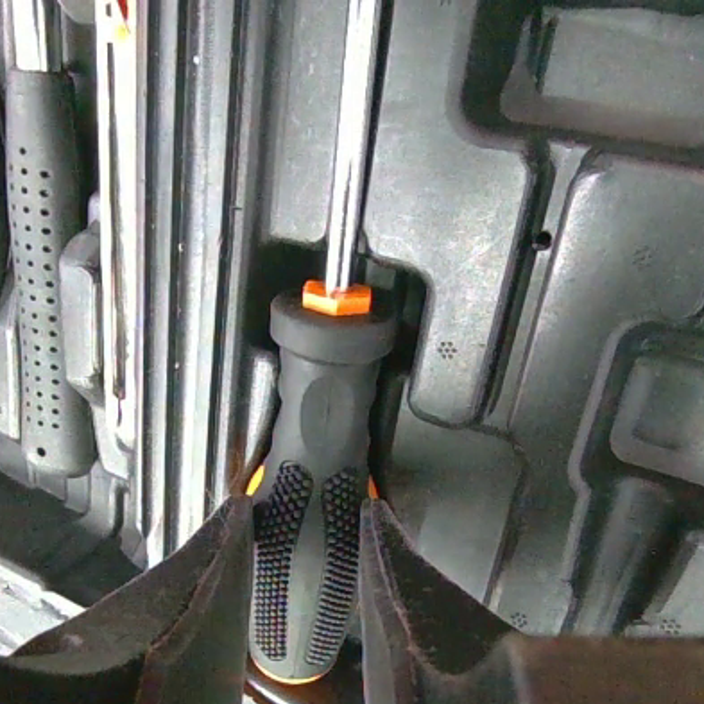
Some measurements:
<question>Which way should a virtual pan shift the view, right or left, so that the black tool case @ [640, 240] drifts toward the centre? Return JSON.</question>
<answer>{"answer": "right"}</answer>
<question>If the image is split into two equal columns numbered 0 and 1 from the left, which holds the black tool case @ [640, 240], column 1 or column 0? Return JSON.</question>
<answer>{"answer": "column 1"}</answer>
<question>Assuming grippers parked at each side edge of the image and the closer one picks things up, will the left gripper pick up the screwdriver @ [43, 162]? Return JSON.</question>
<answer>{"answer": "yes"}</answer>
